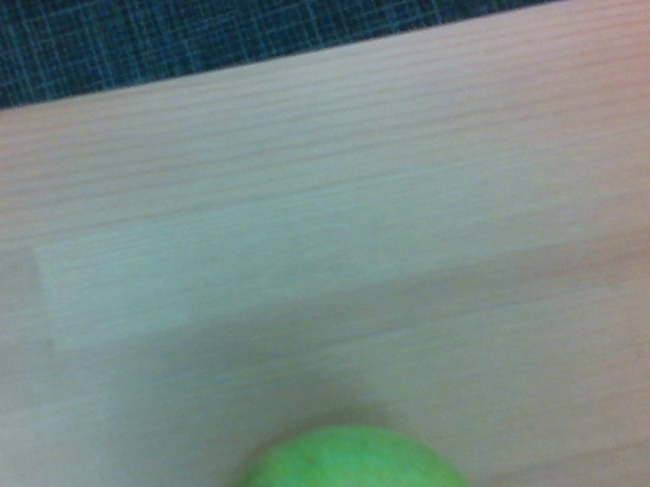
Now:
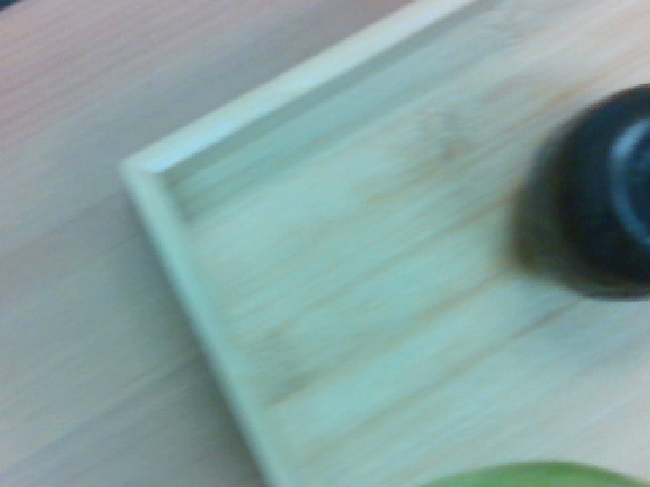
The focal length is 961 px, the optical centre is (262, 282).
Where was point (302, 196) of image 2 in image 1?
out of view
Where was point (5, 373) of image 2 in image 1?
out of view
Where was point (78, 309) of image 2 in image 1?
out of view
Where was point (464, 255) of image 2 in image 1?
out of view
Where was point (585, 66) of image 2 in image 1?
out of view
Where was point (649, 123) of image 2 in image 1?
out of view
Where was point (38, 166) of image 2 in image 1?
out of view
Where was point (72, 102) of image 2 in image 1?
out of view
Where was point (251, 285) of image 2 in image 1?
out of view
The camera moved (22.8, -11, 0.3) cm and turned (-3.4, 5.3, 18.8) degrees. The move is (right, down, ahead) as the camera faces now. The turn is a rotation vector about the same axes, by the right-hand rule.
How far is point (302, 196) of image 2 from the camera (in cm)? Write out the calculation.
Same point in image 1: out of view, so can't triangulate
Depth ≈ 28.2 cm
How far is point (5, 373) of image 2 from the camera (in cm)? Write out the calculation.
Same point in image 1: out of view, so can't triangulate
Depth ≈ 27.5 cm
